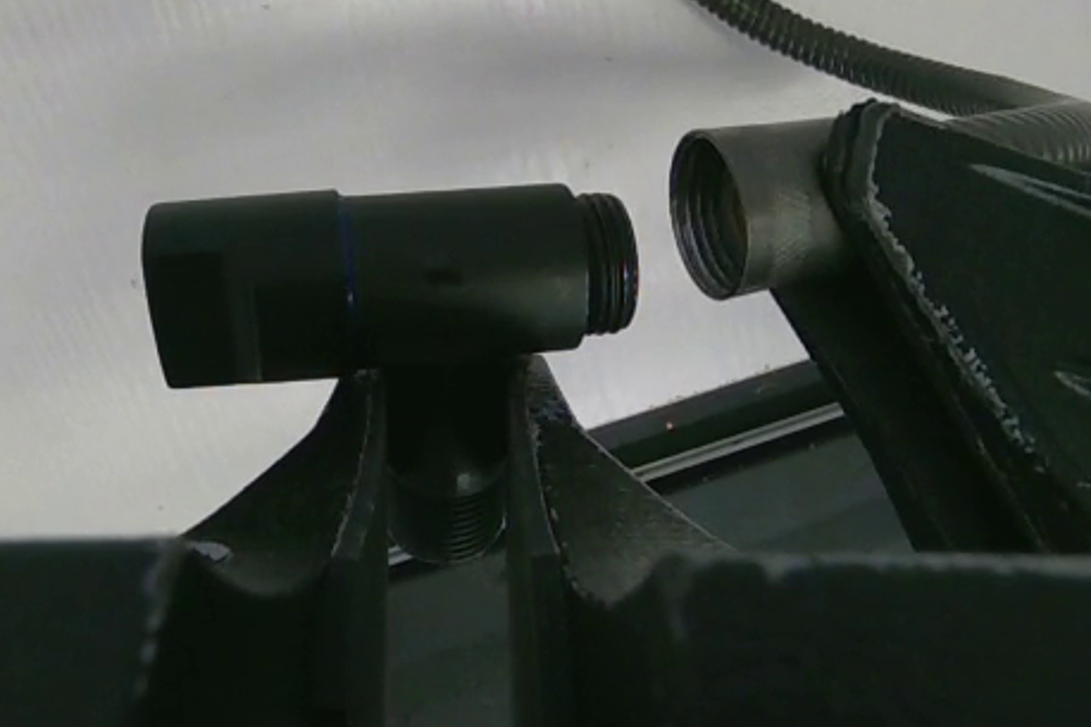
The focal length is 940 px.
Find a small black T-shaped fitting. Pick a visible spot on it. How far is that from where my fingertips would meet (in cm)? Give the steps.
Where the fingertips would meet: pixel (458, 370), depth ≈ 14.9 cm
Small black T-shaped fitting: pixel (301, 284), depth ≈ 11.5 cm
Ahead = object depth - fingertip depth = 11.5 - 14.9 = -3.4 cm
Right of the fingertips ≈ -1.9 cm
Down from the fingertips ≈ -1.4 cm
Total distance = √(ahead² + right² + down²) = √((-3.4)² + (-1.9)² + (-1.4)²) = 4.1 cm
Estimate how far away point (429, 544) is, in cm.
13.4
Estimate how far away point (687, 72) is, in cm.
31.1
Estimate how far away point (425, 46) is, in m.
0.289
